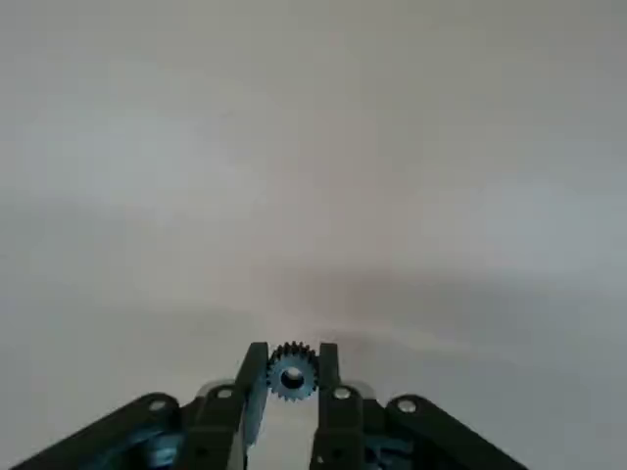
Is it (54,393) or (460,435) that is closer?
(460,435)

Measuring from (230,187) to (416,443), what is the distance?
0.604 ft

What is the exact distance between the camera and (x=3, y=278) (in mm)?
239

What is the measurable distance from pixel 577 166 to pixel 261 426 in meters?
0.260

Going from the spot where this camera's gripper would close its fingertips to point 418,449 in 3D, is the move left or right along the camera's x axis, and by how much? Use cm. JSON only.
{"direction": "right", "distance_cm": 3.4}

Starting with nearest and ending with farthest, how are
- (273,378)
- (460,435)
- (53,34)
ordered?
(460,435), (273,378), (53,34)

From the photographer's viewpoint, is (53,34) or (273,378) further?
(53,34)

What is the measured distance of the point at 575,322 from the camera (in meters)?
0.241

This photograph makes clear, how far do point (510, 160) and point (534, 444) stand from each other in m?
0.184

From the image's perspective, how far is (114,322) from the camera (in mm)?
240

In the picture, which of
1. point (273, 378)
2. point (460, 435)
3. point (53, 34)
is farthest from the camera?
point (53, 34)

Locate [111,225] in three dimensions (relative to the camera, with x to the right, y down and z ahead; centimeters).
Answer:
(-12.8, -0.9, 23.8)

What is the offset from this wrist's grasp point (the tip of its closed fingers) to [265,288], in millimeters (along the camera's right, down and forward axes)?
(-23, -20, 84)

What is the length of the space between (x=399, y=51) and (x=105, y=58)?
0.184 m

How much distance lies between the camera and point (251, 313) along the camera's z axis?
0.788ft

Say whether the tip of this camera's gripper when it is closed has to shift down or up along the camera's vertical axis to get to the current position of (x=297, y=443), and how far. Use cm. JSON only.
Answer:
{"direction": "down", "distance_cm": 7.9}

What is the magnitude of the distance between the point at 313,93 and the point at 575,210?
0.595 ft

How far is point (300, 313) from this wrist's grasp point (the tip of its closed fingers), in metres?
0.084

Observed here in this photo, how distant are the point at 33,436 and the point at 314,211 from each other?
230 millimetres

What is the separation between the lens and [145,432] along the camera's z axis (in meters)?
0.095

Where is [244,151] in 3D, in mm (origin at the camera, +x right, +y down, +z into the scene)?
(-44, -56, 237)

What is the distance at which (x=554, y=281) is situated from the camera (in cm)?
24.1

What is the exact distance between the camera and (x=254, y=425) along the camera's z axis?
0.120m

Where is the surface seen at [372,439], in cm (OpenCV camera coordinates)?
(1.5, 5.0, 9.6)

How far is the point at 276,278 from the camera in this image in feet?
0.786

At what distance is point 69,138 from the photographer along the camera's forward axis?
0.776 ft

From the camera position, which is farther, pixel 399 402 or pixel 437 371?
pixel 437 371
